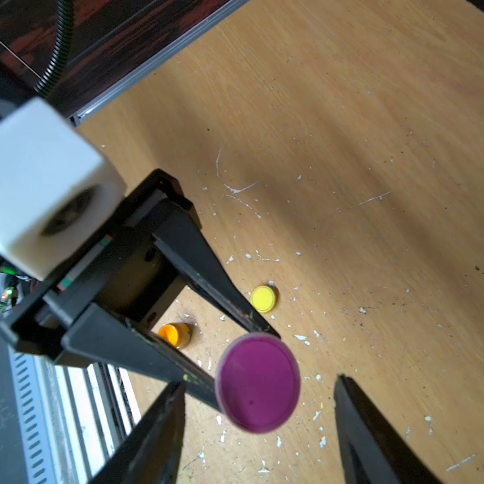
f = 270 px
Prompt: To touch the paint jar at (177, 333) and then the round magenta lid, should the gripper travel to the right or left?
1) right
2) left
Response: 1) right

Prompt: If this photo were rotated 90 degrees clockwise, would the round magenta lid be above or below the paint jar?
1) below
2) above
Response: 1) below

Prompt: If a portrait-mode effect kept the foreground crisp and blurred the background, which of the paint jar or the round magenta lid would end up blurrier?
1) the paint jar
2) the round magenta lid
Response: 1) the paint jar

